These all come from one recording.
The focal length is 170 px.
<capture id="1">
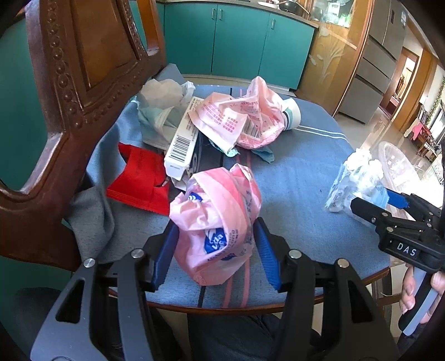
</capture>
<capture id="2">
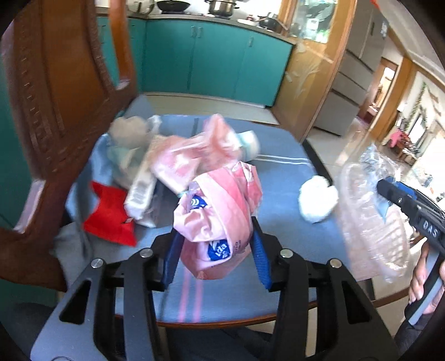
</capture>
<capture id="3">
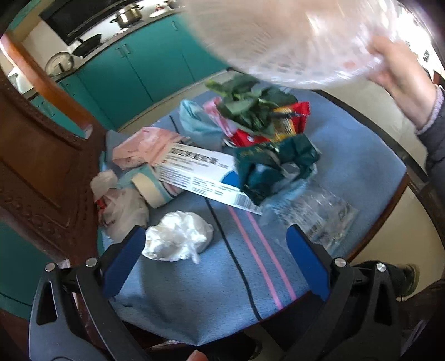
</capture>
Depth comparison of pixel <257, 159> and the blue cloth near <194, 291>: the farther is the blue cloth near <194, 291>.
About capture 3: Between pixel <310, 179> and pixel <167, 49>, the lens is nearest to pixel <310, 179>.
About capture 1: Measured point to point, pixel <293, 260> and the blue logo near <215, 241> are 46 mm apart.
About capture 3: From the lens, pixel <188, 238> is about 147 mm away.
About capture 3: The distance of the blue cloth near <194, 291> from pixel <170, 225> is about 74 mm.
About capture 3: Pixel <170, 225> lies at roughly 154 mm from the camera.
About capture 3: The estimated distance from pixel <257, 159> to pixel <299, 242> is 64 mm.
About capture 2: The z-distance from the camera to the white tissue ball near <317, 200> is 219 mm.
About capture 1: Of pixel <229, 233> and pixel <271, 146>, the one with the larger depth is pixel <271, 146>.
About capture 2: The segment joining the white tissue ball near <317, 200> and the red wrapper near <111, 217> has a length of 274 mm.
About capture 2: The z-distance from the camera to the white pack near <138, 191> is 173 mm.
